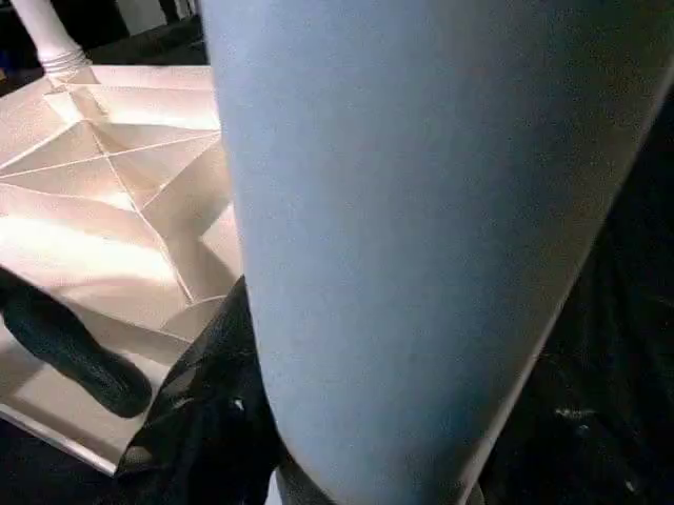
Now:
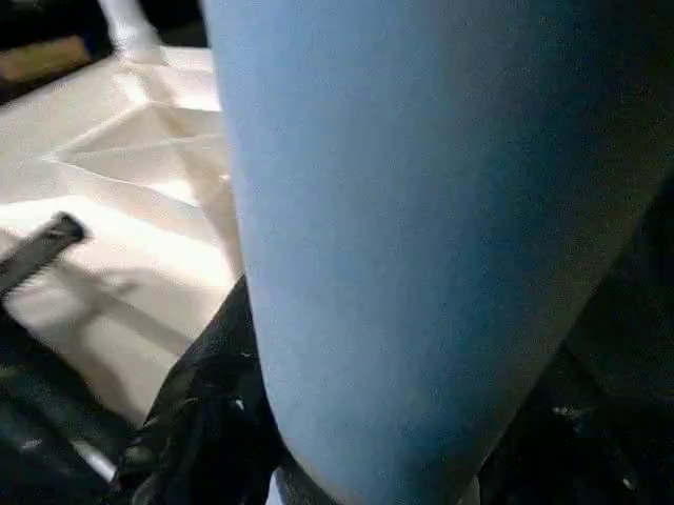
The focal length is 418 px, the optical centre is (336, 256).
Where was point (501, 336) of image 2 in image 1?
on the gripper
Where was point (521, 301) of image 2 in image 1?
on the gripper
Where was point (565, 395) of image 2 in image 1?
on the gripper
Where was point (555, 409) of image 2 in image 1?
on the gripper
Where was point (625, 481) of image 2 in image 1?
on the gripper
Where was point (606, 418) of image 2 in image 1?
on the gripper
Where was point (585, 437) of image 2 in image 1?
on the gripper
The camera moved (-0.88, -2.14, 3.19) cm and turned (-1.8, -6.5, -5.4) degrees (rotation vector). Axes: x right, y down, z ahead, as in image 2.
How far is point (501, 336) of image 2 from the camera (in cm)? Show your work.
In image 1: it moves with the camera, so can't triangulate
Depth by eye ~ 5.1 cm
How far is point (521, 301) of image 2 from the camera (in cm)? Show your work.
In image 1: it moves with the camera, so can't triangulate
Depth by eye ~ 4.8 cm
